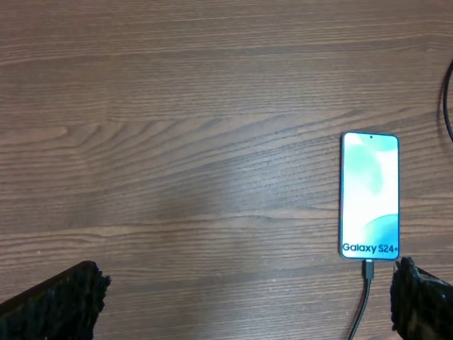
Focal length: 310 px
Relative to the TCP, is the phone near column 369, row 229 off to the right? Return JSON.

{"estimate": true}

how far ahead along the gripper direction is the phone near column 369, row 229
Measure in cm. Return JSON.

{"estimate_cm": 23.6}

